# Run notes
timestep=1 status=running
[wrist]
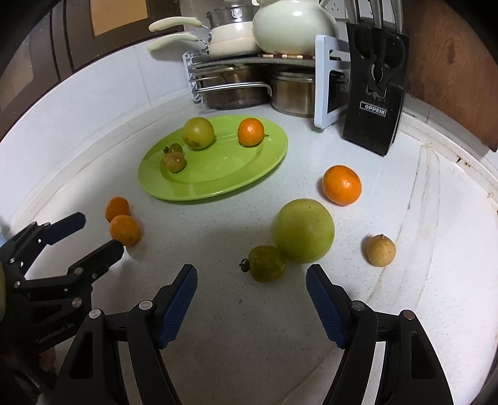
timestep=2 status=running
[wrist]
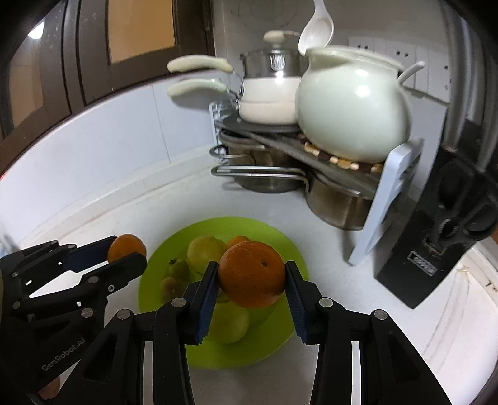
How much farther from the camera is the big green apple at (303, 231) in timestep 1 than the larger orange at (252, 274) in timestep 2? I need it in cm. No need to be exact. 3 cm
